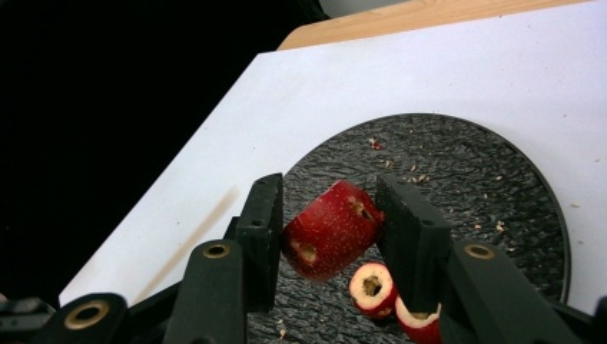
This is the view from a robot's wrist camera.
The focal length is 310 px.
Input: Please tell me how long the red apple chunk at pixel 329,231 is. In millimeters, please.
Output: Looks like 31 millimeters.
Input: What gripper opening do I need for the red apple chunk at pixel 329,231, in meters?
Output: Around 0.021 meters across.
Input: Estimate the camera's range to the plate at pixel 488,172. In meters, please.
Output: Somewhere near 0.183 meters.
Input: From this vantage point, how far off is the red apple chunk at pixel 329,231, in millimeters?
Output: Somewhere near 90 millimeters.
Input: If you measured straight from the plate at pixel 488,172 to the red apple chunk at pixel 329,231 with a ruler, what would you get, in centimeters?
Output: Around 13.9 centimeters.
